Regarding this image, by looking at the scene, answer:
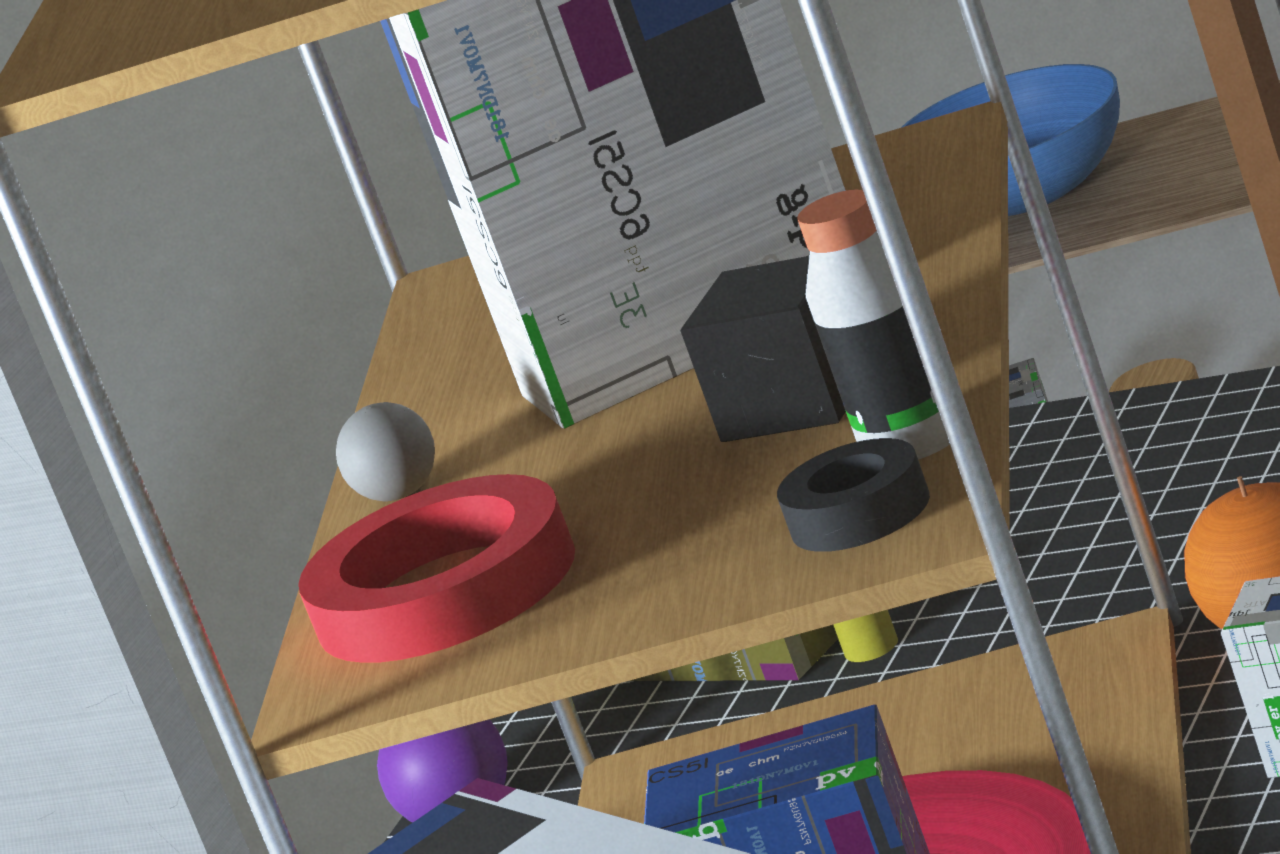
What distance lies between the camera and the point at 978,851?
214.8cm

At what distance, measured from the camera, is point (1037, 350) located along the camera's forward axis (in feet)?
14.405

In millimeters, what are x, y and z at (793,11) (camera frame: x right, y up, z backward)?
(185, 500, -5598)

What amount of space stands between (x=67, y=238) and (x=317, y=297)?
631mm

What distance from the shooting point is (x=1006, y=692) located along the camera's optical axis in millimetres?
2299

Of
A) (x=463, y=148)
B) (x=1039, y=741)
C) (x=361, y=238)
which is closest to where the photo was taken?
(x=463, y=148)

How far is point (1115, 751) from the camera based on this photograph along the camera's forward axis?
220.5cm

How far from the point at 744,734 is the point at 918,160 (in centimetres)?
33.7

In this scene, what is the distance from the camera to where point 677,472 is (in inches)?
76.40

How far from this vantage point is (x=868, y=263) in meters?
1.843

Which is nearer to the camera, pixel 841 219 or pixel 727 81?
pixel 841 219

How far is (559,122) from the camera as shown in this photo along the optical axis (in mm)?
1990

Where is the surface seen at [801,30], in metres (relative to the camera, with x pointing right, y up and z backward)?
(0.192, 0.470, -5.520)

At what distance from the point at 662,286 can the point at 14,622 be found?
5.309 feet

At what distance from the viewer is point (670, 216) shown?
201.8 centimetres

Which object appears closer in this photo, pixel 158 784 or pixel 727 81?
pixel 727 81

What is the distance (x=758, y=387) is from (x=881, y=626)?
0.494 metres

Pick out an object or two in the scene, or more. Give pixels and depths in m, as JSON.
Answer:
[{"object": "cube", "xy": [761, 353], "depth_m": 1.926}]
